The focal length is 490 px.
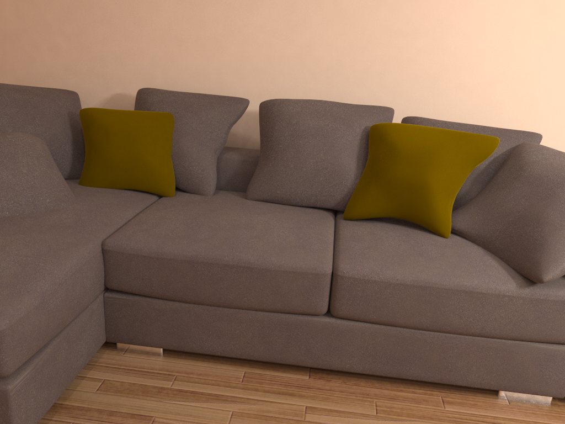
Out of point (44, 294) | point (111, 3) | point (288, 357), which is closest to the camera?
point (44, 294)

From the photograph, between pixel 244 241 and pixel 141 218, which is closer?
pixel 244 241

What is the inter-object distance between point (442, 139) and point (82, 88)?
2430 mm

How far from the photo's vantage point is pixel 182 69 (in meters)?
3.26

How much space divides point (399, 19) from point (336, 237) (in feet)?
5.05

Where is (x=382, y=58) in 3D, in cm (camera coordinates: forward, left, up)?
(309, -63, 97)

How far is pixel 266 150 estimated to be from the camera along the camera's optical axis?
277 centimetres

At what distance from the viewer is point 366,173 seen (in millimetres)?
2545

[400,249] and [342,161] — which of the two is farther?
[342,161]

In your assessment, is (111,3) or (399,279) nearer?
(399,279)

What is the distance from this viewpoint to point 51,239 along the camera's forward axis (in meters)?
2.02

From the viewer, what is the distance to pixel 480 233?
222 centimetres

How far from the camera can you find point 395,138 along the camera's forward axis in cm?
246

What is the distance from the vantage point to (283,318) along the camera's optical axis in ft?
6.88

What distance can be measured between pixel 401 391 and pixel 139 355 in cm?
119

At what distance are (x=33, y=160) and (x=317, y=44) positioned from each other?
1.80 meters

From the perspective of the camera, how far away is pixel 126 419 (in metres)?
1.87

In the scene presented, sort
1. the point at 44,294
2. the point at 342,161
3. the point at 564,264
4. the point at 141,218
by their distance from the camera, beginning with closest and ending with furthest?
the point at 44,294, the point at 564,264, the point at 141,218, the point at 342,161

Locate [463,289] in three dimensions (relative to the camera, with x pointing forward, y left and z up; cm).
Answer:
(195, -72, -31)

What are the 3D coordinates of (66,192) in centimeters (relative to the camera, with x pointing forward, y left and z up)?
(244, 108, 9)

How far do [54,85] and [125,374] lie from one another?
2.23m

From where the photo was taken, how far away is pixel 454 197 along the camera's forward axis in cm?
234

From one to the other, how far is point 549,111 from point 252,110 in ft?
6.21
